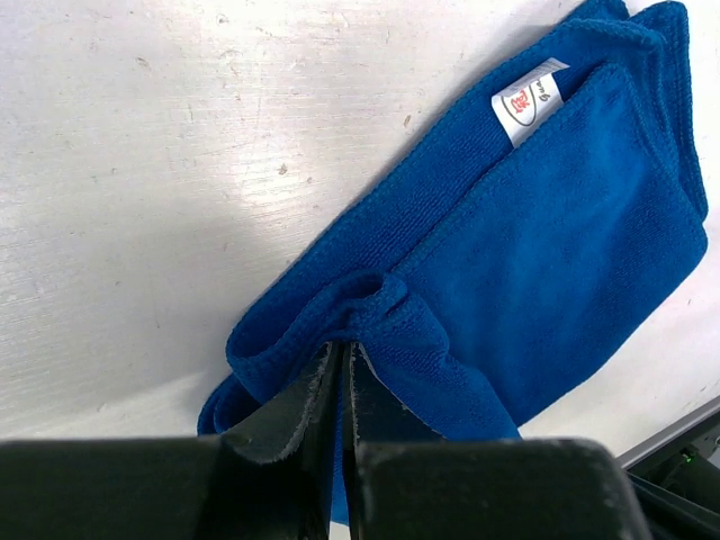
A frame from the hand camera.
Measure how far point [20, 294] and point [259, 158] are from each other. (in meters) Approximately 0.073m
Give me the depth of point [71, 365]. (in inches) Approximately 5.1in
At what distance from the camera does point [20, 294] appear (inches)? Approximately 4.5in
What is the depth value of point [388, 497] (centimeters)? Approximately 3.1cm
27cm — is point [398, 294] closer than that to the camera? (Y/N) Y
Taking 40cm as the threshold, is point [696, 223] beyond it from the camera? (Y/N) N
